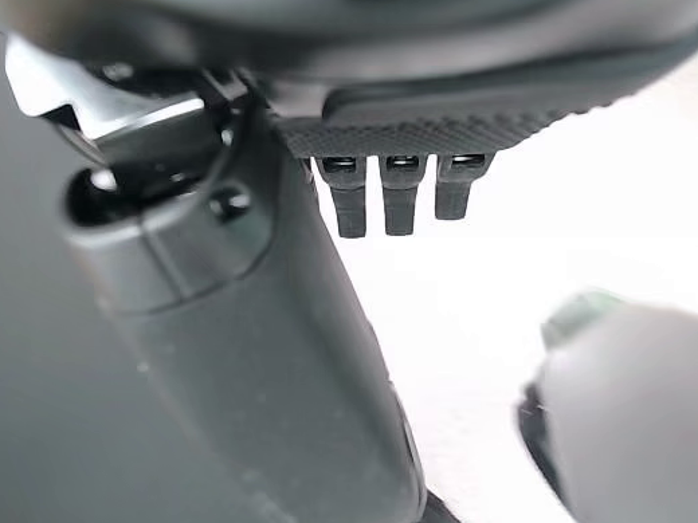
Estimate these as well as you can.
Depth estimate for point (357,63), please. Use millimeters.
51
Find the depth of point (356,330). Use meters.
0.071
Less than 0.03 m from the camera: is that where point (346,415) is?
No
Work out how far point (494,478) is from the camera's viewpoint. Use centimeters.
45.7
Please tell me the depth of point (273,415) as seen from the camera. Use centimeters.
6.7
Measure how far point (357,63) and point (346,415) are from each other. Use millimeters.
56
